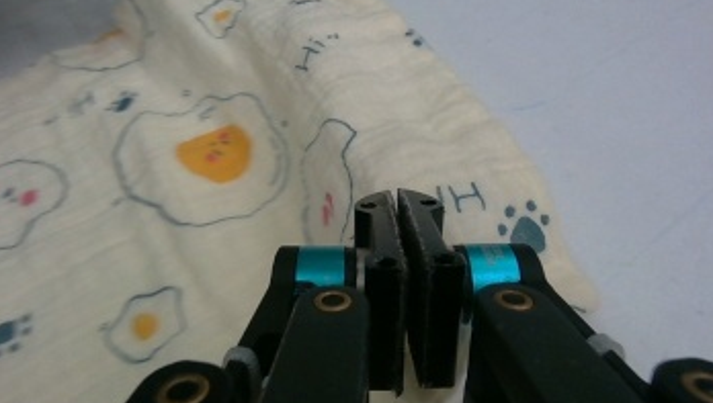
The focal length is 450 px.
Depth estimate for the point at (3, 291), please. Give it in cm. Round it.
17 cm.

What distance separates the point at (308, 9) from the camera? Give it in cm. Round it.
22 cm.

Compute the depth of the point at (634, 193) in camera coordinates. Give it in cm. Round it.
17 cm.

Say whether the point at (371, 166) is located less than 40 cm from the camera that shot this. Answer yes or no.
Yes.

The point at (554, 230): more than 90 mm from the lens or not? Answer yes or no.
Yes.

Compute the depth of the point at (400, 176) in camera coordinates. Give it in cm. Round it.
16 cm.

